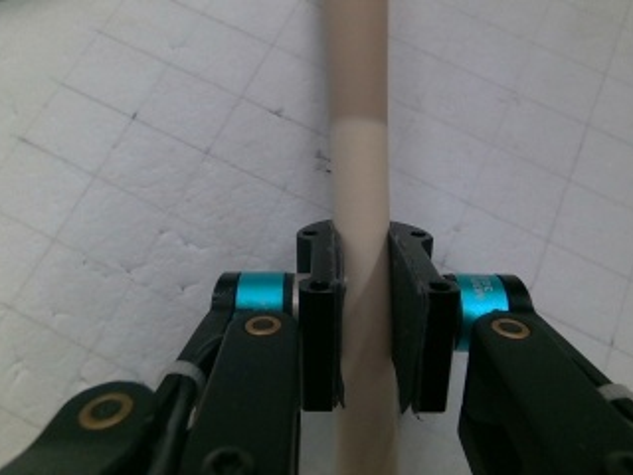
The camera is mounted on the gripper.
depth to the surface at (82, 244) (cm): 11.4
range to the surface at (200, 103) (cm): 12.4
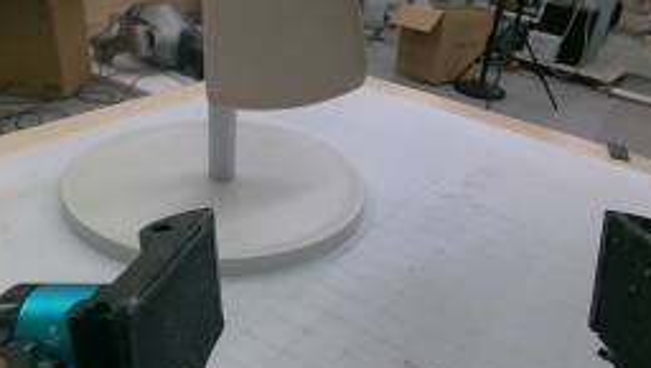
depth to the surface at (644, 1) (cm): 412.4
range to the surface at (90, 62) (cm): 250.2
